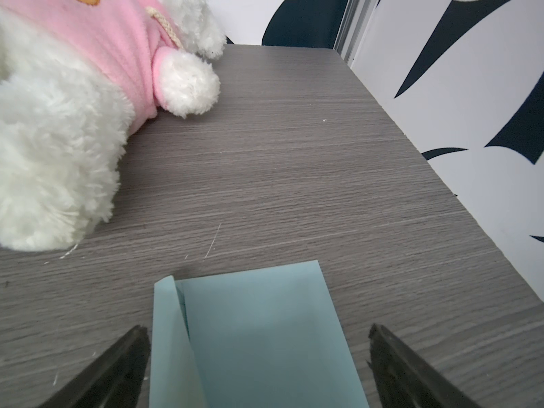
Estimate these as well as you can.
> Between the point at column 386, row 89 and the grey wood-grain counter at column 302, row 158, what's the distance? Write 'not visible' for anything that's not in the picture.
Roughly 273 mm in a straight line.
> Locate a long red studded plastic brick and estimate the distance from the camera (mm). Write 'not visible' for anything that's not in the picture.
not visible
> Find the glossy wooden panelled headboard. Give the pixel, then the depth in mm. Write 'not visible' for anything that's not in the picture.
not visible
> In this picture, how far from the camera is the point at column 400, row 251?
Maybe 184 mm.
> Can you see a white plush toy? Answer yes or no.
yes
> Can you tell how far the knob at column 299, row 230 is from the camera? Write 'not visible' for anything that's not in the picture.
not visible
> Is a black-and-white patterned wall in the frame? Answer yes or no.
yes
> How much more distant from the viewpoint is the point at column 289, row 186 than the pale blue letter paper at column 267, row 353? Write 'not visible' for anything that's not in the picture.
by 76 mm
